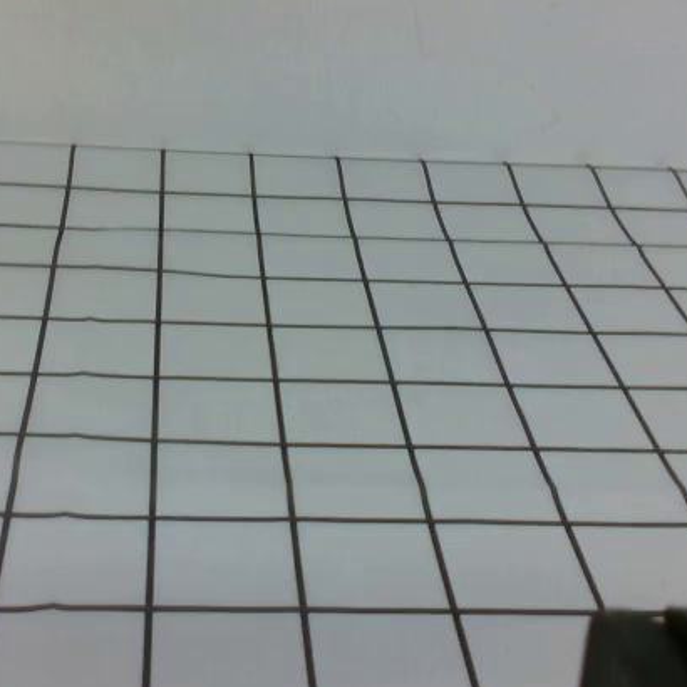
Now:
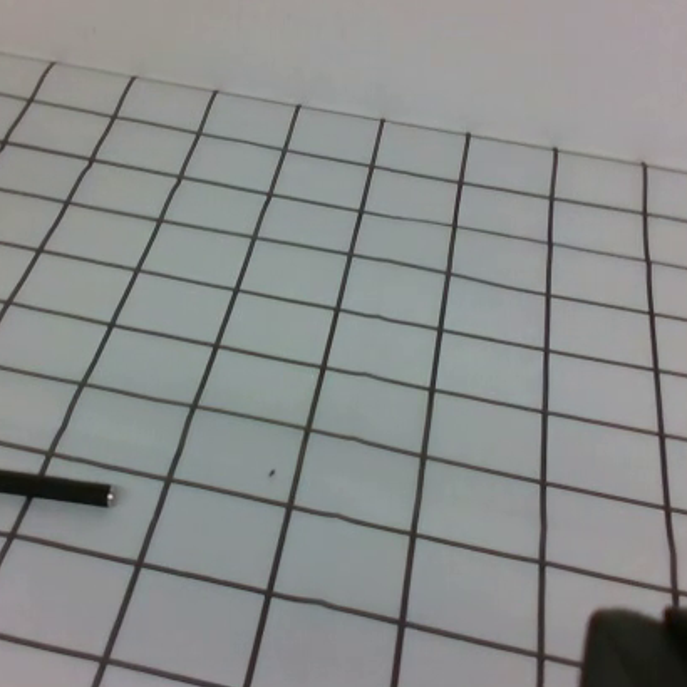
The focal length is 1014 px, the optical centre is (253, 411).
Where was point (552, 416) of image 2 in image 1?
[283, 382]
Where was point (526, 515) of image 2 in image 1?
[271, 477]
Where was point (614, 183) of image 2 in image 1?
[311, 176]
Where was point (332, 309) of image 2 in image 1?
[39, 318]
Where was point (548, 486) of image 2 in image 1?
[289, 447]
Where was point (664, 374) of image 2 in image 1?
[386, 329]
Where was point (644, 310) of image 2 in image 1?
[357, 278]
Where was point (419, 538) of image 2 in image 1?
[159, 520]
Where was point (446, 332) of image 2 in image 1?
[165, 323]
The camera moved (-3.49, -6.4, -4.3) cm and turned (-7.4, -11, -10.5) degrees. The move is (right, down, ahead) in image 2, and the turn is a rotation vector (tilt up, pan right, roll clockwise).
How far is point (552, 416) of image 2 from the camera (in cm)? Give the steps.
Same point in image 1: (283, 382)
Lens distortion: small
Corrected for the turn = (283, 382) rotated by (7.4, 11, 10.5) degrees = (499, 272)
Parallax in y = 272 − 416 = -144 px
Pixels from centre = 272 − 411 = -139 px
Depth = (focal length × move down − pixels from centre × move ahead) ÷ parallax = (1014 × (-6.4) − (-139) × (-4.3)) ÷ (-144) = (-6489.6 − 597.7) ÷ (-144) = -7087.3 ÷ (-144) = 49.2 cm
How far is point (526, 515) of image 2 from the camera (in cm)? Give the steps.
Same point in image 1: (271, 477)
Lens distortion: small
Corrected for the turn = (271, 477) rotated by (7.4, 11, 10.5) degrees = (467, 367)
Parallax in y = 367 − 515 = -148 px
Pixels from centre = 367 − 411 = -44 px
Depth = (focal length × move down − pixels from centre × move ahead) ÷ parallax = (1014 × (-6.4) − (-44) × (-4.3)) ÷ (-148) = (-6489.6 − 189.2) ÷ (-148) = -6678.8 ÷ (-148) = 45.1 cm
